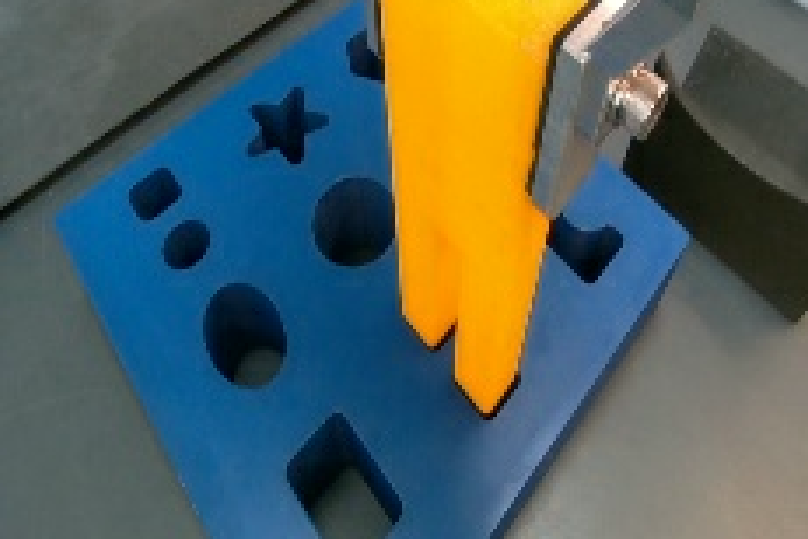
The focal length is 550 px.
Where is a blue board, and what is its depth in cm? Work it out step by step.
Position in the image: (253, 239)
Edges: (104, 182), (540, 473)
Size in pixels = √((540 − 104)² + (473 − 182)²) = 524 px
Physical size ≈ 23.8 cm
Depth = focal length × physical size ÷ size in pixels = 550 × 23.8 ÷ 524 = 25.0 cm
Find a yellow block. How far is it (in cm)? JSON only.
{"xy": [470, 22], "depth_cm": 12.1}
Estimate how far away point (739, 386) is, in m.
0.286
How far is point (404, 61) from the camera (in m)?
0.148
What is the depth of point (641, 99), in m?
0.113
